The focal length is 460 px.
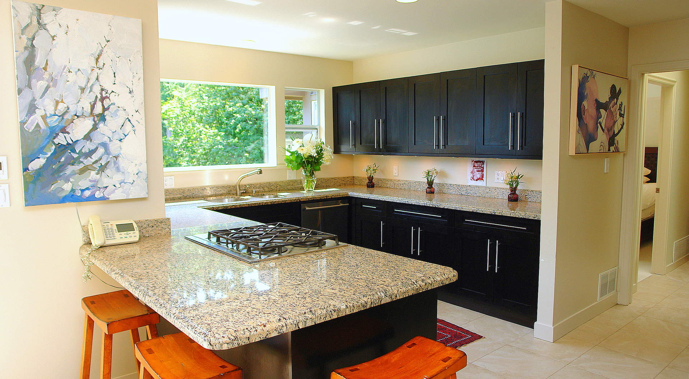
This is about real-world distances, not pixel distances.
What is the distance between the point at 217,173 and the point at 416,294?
10.2ft

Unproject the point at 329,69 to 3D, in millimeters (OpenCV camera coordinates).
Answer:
(-171, -1377, 5348)

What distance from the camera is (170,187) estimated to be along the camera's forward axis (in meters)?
4.25

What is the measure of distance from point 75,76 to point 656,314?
4.48 metres

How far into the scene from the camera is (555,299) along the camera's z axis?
10.7ft

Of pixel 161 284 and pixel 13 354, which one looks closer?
pixel 161 284

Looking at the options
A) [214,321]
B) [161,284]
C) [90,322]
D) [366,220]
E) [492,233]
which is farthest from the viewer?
[366,220]

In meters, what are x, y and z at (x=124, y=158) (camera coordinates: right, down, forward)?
(-1.13, -0.16, 2.39)

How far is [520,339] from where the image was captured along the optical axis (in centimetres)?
334

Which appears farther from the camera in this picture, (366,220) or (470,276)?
(366,220)

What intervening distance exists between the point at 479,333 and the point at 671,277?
2.91 meters

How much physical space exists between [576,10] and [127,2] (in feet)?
9.38

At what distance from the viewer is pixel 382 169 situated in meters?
5.38

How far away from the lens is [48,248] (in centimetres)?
226

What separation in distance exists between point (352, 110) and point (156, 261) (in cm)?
346

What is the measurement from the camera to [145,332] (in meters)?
2.61

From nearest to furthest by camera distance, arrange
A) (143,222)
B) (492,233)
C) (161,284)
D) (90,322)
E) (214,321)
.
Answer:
(214,321) < (161,284) < (90,322) < (143,222) < (492,233)

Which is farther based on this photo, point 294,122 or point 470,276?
point 294,122

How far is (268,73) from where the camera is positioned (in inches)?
192

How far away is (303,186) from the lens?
487 centimetres

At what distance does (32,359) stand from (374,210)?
2.99 m

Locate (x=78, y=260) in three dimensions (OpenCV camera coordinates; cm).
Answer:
(-135, 36, 235)

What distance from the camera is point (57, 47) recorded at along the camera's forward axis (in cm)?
217
